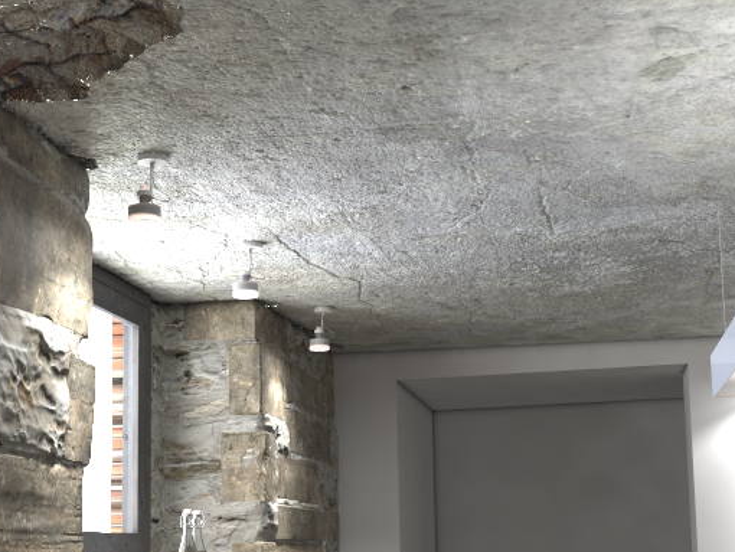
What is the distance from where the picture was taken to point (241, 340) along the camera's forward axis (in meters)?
4.58

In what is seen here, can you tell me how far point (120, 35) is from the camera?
2365 mm

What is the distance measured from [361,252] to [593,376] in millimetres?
2354

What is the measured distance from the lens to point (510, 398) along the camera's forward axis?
6704 mm

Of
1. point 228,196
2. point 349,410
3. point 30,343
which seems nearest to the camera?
point 30,343

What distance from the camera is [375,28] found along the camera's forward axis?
7.50 feet

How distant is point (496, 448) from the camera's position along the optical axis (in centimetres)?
706

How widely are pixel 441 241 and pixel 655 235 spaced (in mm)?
626

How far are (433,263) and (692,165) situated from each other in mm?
1159

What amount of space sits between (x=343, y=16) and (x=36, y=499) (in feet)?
3.86

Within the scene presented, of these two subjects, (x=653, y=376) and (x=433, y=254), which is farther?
(x=653, y=376)

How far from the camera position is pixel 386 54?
94.5 inches

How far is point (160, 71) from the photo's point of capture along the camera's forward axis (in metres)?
2.45

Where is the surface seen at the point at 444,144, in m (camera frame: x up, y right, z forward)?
(0.29, 0.17, 2.93)

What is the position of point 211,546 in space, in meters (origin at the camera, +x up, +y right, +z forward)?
(-0.96, -0.55, 4.45)

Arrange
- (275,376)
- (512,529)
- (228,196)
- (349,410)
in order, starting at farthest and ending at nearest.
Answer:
(512,529) → (349,410) → (275,376) → (228,196)

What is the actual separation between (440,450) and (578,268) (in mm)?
3047

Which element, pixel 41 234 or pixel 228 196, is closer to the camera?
pixel 41 234

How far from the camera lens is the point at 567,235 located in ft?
12.4

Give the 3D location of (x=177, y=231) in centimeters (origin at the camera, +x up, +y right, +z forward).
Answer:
(13, -54, 364)

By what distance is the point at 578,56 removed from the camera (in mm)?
2439

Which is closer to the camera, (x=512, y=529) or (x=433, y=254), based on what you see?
(x=433, y=254)

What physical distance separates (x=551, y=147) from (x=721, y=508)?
303 centimetres
